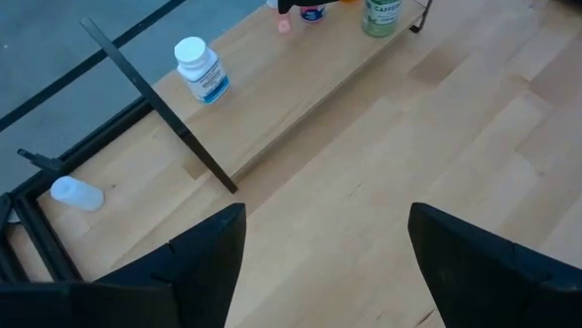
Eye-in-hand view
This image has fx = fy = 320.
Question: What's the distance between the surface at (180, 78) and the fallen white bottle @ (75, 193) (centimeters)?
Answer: 21.0

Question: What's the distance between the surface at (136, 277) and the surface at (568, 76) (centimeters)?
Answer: 63.0

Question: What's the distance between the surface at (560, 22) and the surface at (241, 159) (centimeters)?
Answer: 56.0

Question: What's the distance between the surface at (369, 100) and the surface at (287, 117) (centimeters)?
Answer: 14.0

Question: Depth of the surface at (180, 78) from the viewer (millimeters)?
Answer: 477

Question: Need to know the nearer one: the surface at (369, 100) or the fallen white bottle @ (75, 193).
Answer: fallen white bottle @ (75, 193)

